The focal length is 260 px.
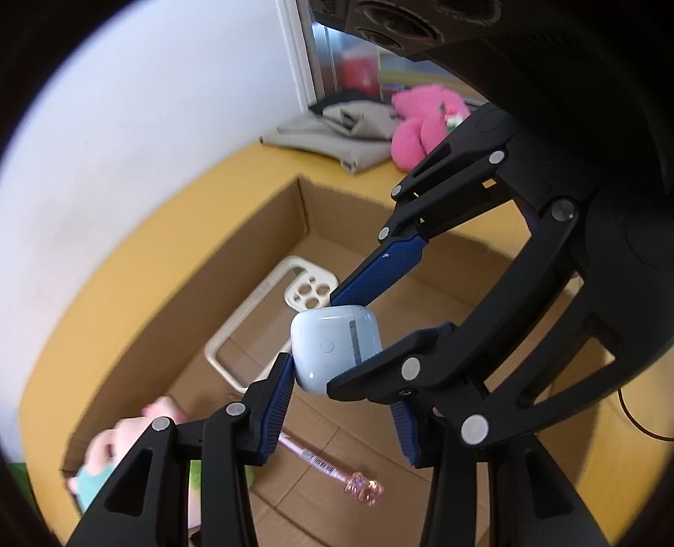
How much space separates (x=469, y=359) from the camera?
0.061 meters

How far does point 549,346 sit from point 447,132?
1.288 ft

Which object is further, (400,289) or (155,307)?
(155,307)

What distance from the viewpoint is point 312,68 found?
61.7cm

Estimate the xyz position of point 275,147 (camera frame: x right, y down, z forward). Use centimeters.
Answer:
(-16.3, -35.8, 56.9)

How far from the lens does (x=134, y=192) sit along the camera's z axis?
426 mm

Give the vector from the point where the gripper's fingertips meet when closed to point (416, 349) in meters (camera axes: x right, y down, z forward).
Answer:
(0.025, -0.015, -0.052)

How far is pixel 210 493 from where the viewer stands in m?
0.041

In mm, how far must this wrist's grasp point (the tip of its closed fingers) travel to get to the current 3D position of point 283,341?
131

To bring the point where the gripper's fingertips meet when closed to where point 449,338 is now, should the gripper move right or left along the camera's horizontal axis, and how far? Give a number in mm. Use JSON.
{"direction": "right", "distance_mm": 32}

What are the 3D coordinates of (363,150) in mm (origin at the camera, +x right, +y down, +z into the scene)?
(43, -256, 428)

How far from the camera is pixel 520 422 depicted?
0.139ft

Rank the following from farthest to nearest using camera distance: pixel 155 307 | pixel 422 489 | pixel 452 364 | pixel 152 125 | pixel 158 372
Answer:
pixel 152 125 > pixel 155 307 > pixel 158 372 > pixel 422 489 > pixel 452 364

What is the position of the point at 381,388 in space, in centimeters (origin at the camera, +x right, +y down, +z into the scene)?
(1.5, 3.7, 9.0)

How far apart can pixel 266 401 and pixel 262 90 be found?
0.797m

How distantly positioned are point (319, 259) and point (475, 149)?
23.8cm

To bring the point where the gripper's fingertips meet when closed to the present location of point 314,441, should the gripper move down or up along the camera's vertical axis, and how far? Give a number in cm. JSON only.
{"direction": "down", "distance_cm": 9.5}

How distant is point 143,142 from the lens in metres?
0.382

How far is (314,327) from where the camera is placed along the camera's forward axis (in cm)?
12.2

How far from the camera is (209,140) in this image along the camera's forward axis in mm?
523

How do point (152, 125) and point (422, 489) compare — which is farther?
point (152, 125)

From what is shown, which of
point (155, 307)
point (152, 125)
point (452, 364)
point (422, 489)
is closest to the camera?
point (452, 364)

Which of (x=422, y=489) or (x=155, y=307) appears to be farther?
(x=155, y=307)

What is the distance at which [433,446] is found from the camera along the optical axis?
63 mm

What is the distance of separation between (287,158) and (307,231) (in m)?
0.299

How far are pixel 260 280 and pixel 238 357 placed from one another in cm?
9.3

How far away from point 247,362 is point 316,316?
151 mm
